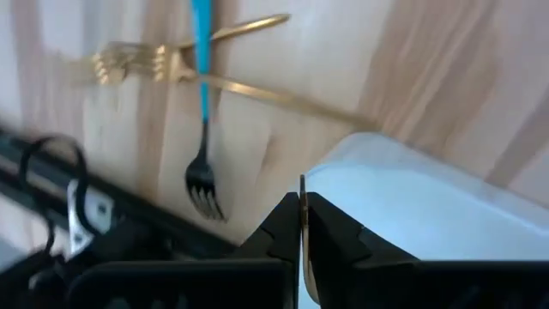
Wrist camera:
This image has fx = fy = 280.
Tell me the gap between the fingertips and the turquoise-handled fork @ (201, 176). Round it. 0.12 meters
